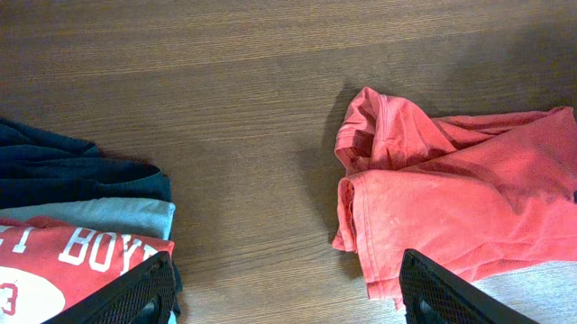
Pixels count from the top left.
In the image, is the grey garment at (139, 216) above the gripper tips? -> yes
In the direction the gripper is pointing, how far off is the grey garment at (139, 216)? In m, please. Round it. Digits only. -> 0.18
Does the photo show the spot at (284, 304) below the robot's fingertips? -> yes
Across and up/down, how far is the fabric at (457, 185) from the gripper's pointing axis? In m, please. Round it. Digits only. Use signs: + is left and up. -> (-0.21, -0.11)
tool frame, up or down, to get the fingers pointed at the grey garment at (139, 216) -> down
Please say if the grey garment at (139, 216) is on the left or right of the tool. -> left
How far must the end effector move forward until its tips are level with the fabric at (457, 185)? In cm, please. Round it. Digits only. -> 24
